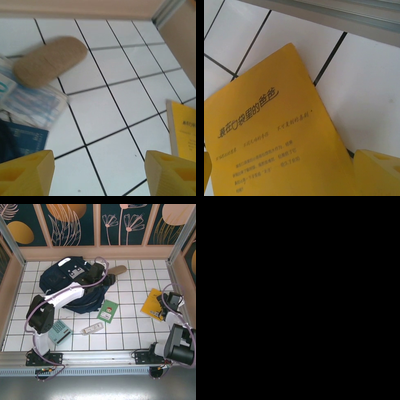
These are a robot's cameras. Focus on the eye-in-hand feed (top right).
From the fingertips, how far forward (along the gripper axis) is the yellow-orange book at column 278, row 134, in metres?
about 0.049 metres
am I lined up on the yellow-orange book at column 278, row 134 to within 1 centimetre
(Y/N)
N
